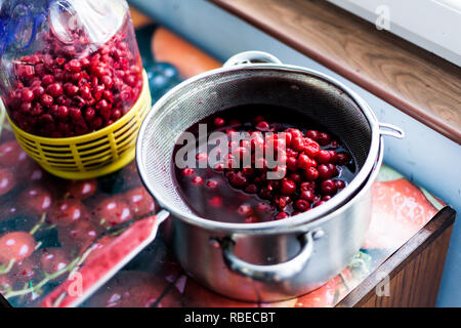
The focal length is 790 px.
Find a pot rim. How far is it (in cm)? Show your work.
Location: (300, 217)
Endpoints: (138, 168), (382, 152)
Size in the image = √((382 - 138)² + (168 - 152)²) = 245 px
Physical size ≈ 19.2 cm
Depth = focal length · physical size / size in the image = 790 · 19.2 / 245 = 61.9 cm
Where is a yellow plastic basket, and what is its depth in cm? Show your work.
Location: (89, 145)
Endpoints: (37, 162), (149, 110)
Size in the image = √((149 - 37)² + (162 - 110)²) = 123 px
Physical size ≈ 11.9 cm
Depth = focal length · physical size / size in the image = 790 · 11.9 / 123 = 76.4 cm
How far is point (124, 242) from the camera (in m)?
0.634
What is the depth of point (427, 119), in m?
0.735
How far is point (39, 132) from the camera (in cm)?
74.2
